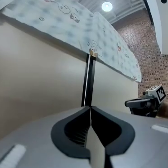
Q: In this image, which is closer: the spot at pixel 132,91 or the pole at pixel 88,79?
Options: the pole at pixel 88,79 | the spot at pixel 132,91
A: the pole at pixel 88,79
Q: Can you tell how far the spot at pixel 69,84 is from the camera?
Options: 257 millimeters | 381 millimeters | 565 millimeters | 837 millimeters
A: 257 millimeters
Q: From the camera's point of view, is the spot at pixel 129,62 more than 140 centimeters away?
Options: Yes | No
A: No
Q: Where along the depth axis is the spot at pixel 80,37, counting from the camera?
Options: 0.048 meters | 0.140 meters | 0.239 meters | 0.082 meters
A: 0.239 meters
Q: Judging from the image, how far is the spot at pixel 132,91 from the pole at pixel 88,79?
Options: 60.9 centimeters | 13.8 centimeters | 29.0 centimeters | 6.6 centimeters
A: 60.9 centimeters
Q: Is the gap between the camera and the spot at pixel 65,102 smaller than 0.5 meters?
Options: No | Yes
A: Yes
